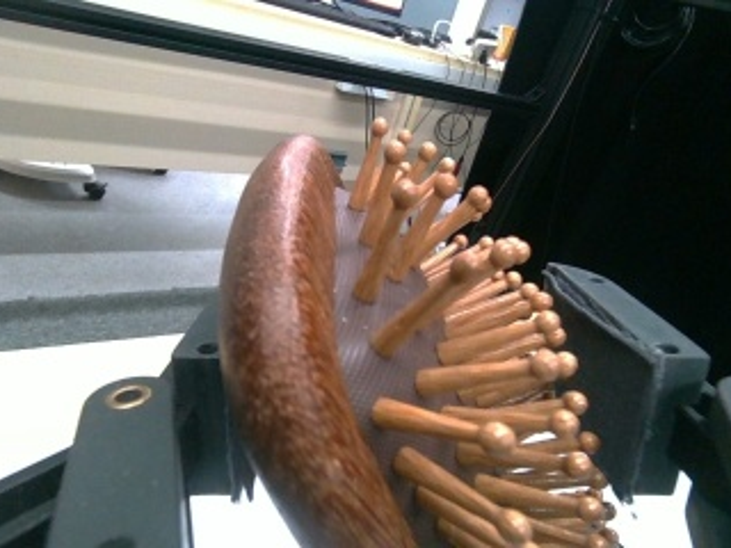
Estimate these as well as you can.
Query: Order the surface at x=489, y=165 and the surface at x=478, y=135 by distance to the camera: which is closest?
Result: It looks like the surface at x=489, y=165 is nearer.
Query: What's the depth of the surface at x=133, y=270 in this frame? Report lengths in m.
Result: Depth: 1.38 metres.
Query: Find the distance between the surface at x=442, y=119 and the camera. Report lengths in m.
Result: I'd say 1.52 metres.
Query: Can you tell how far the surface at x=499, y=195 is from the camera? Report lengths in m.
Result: Roughly 1.36 metres.
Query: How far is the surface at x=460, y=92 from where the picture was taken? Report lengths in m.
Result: I'd say 1.14 metres.
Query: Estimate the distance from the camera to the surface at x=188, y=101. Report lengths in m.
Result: About 1.18 metres.
